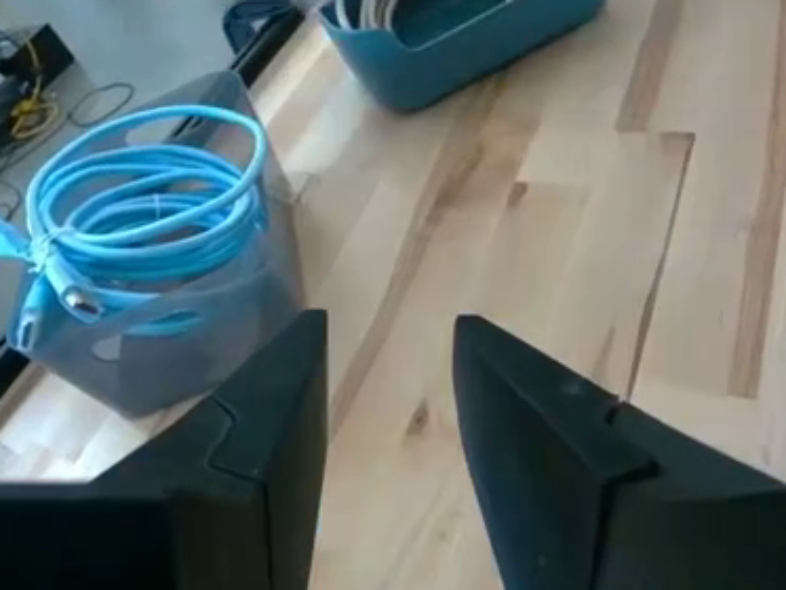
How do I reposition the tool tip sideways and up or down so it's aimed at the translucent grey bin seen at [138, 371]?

Left: 4.2in; down: 5.3in.

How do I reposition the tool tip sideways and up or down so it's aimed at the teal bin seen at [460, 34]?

Right: 2.9in; up: 0.8in.

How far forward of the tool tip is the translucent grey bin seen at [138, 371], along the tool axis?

8.0in.

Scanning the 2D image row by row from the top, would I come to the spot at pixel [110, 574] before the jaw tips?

No.

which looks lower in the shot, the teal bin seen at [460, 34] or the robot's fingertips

The robot's fingertips.

